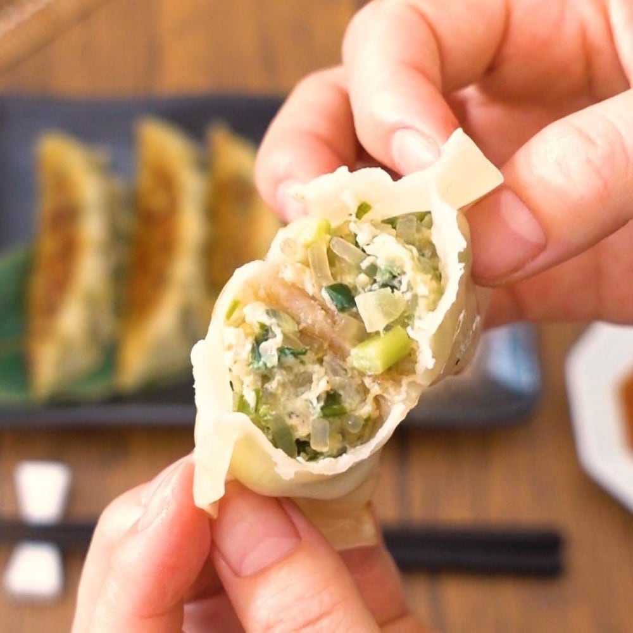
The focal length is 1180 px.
Measured along its longest side, the dumpling filling at (333, 332) is about 4.8cm.
The overall length of the chopped green onion at (381, 351) works out to 1.1cm.
The torn dumpling wrapper is roughly 4.0cm across.
The dumpling filling at (333, 332) measures 3.1cm across.
